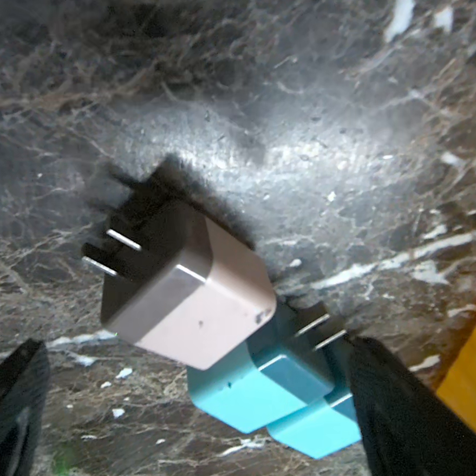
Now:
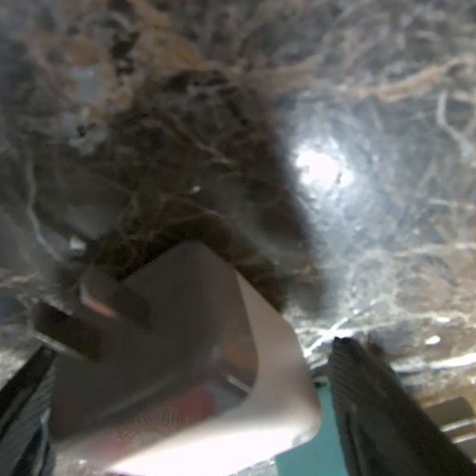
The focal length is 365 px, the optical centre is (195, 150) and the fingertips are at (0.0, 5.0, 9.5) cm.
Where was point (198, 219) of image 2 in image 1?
[50, 195]
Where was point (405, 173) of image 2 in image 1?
[170, 136]
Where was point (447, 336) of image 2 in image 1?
[305, 257]
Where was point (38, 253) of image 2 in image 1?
out of view
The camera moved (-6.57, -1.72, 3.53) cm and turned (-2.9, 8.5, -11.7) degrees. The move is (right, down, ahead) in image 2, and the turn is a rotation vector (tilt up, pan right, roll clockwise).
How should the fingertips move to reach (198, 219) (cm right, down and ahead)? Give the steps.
In image 1: (50, 195)
Lens distortion: small
Without the rotation = (50, 195) rotated by (2.9, -8.5, 11.7) degrees = (-21, 141)
Shift in x = -21 − 198 = -219 px
Pixels from centre = -21 − 195 = -216 px
Depth = (focal length × move right − pixels from centre × move ahead) / shift = (365 × (-6.57) − (-216) × 3.53) / (-219) = (-2398.05 − (-762.48)) / (-219) = -1635.57 / (-219) = 7.5 cm
Right of the camera = (x − centre x) × depth / focal length = (198 − 195) × 7.5 / 365 = 0.1 cm
Down from the camera = (y − centre y) × depth / focal length = (219 − 150) × 7.5 / 365 = 1.4 cm
Offset = (right, down, depth) − fingertips = (0.1, 1.4, 7.5) − (0.0, 5.0, 9.5) = (0.1, -3.6, -2.0) cm
Is that point where the fingertips would close? no
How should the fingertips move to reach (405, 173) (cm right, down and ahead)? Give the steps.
In image 1: (170, 136)
Lens distortion: small
Without the rotation = (170, 136) rotated by (2.9, -8.5, 11.7) degrees = (120, 107)
Shift in x = 120 − 405 = -285 px
Pixels from centre = 120 − 195 = -75 px
Depth = (focal length × move right − pixels from centre × move ahead) / shift = (365 × (-6.57) − (-75) × 3.53) / (-285) = (-2398.05 − (-264.75)) / (-285) = -2133.3 / (-285) = 7.5 cm
Right of the camera = (x − centre x) × depth / focal length = (405 − 195) × 7.5 / 365 = 4.3 cm
Down from the camera = (y − centre y) × depth / focal length = (173 − 150) × 7.5 / 365 = 0.5 cm
Offset = (right, down, depth) − fingertips = (4.3, 0.5, 7.5) − (0.0, 5.0, 9.5) = (4.3, -4.5, -2.0) cm
Is that point where the fingertips would close? no
